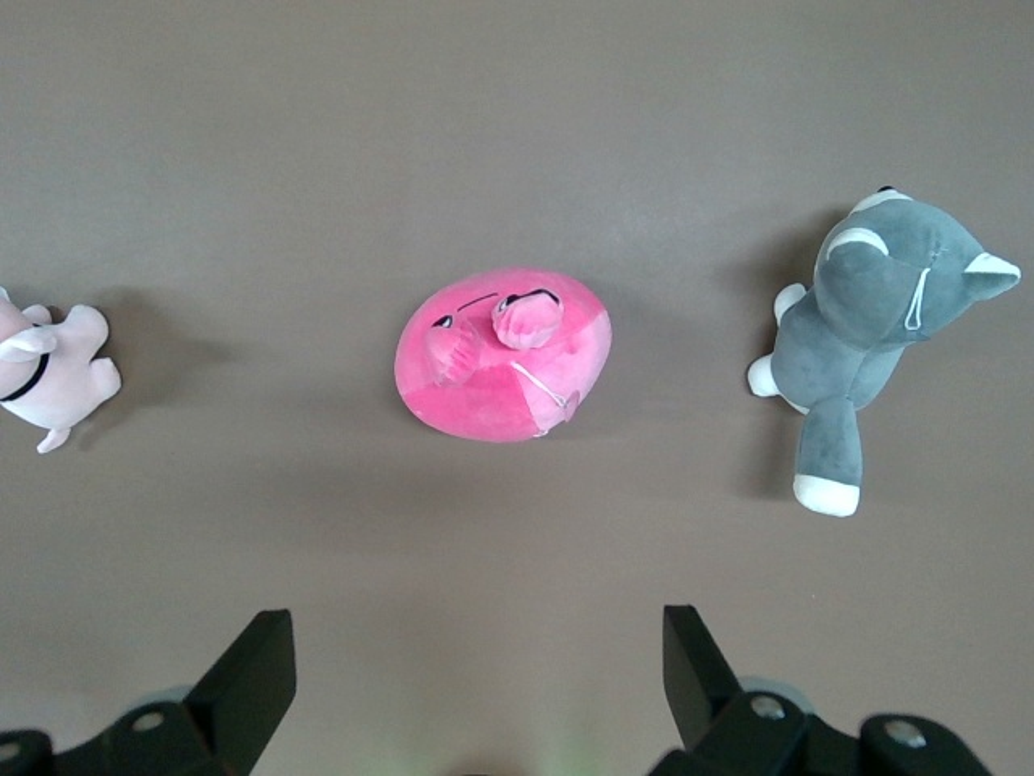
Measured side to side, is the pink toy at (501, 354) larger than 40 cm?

no

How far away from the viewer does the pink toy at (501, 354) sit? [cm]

around 46.8 cm

